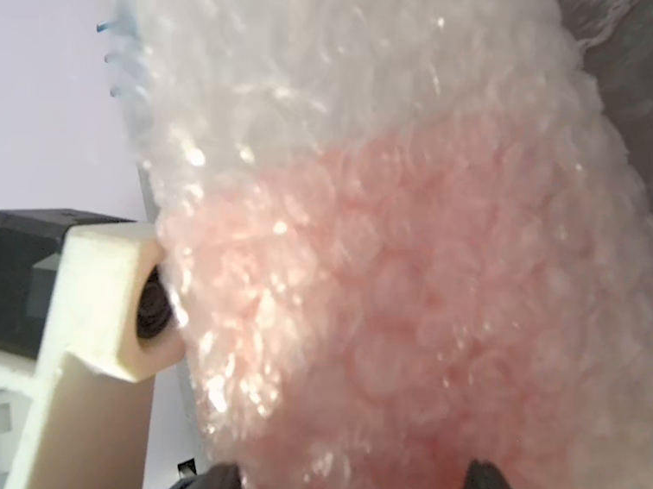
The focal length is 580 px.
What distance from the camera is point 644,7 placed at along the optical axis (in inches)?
4.29

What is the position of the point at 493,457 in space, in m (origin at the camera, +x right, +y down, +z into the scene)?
(0.031, 0.035, 0.110)

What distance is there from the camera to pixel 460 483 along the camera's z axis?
4.24 inches

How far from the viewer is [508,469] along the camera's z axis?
4.33 inches

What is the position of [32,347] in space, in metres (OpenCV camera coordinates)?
(-0.070, 0.022, 0.145)

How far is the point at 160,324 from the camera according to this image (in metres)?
0.142

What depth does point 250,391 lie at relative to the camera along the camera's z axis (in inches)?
4.11

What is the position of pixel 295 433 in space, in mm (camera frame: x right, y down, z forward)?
(-5, 29, 104)

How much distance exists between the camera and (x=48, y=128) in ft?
1.952

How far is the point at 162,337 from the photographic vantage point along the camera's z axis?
0.142 meters

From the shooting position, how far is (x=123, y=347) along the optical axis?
0.135 m

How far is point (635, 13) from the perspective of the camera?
4.37 inches
